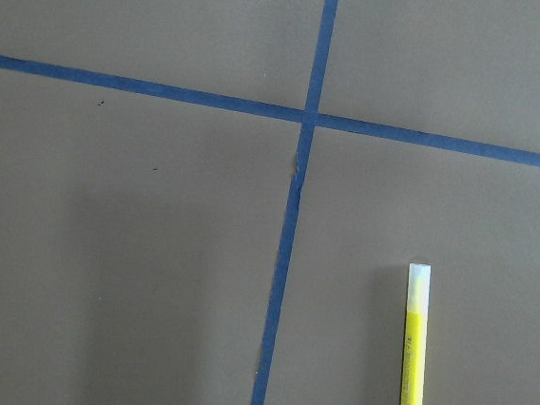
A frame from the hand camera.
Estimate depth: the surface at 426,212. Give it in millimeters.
~343 millimeters
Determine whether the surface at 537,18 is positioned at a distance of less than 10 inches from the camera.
nope
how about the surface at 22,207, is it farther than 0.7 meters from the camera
nope
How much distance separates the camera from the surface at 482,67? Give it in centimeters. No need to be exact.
~34 centimeters
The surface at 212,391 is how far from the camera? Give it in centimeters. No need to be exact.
~34 centimeters
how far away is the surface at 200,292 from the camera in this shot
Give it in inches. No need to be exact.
~13 inches
